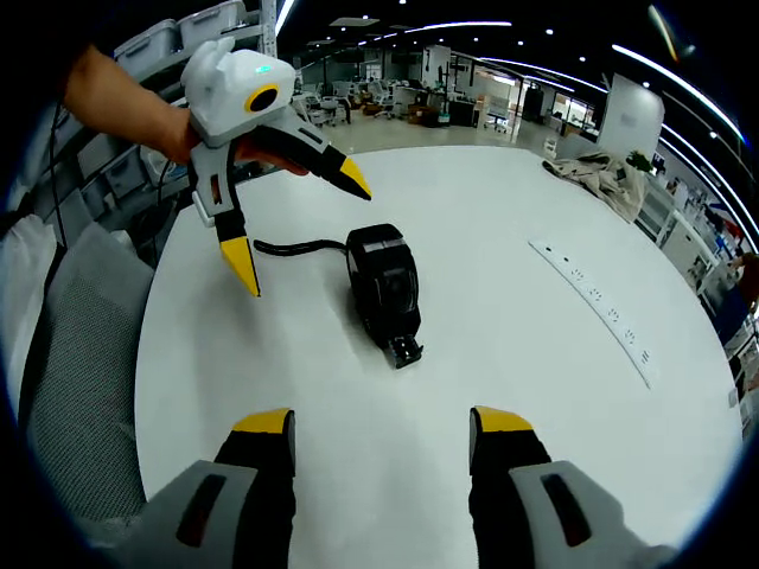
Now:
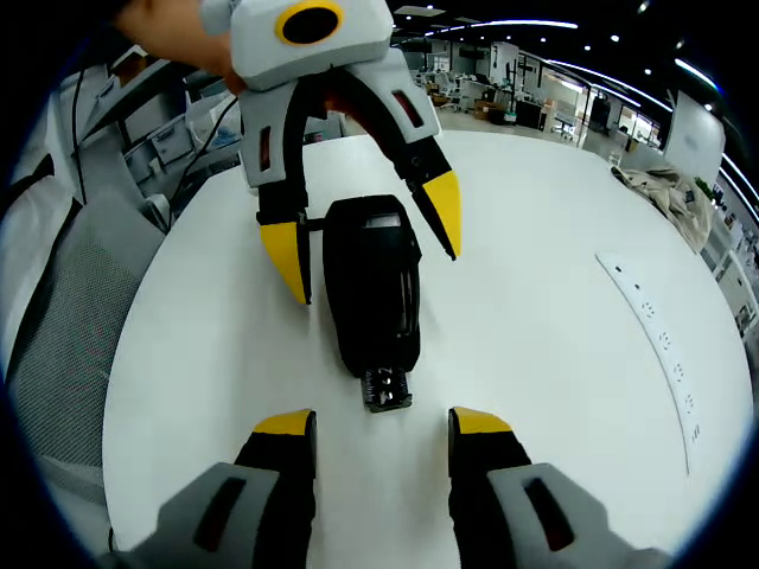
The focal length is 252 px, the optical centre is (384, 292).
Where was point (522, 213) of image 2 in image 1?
[466, 219]
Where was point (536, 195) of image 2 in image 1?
[475, 201]
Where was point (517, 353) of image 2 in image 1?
[479, 317]
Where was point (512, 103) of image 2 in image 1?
[445, 104]
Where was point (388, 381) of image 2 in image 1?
[403, 344]
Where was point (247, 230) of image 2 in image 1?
hidden
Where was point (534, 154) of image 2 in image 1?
[470, 163]
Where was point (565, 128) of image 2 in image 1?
[498, 122]
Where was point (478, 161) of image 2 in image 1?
[424, 178]
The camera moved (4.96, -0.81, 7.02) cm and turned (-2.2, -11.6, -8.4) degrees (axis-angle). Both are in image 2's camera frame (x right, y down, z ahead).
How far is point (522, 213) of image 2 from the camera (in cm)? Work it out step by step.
In image 1: (466, 219)
Lens distortion: too large to triangulate
Depth by eye ≈ 25.9 cm
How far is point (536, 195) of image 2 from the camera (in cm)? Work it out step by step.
In image 1: (475, 201)
Lens distortion: too large to triangulate
Depth by eye ≈ 29.3 cm
